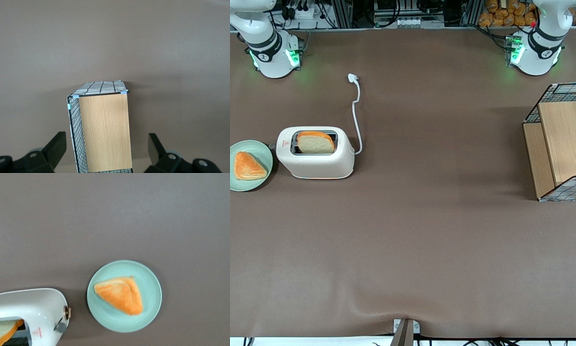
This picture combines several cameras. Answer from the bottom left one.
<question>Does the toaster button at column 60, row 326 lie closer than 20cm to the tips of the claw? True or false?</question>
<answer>False</answer>
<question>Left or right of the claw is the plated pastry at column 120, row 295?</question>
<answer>right</answer>
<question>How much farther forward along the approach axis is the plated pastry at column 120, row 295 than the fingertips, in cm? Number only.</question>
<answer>40.1</answer>
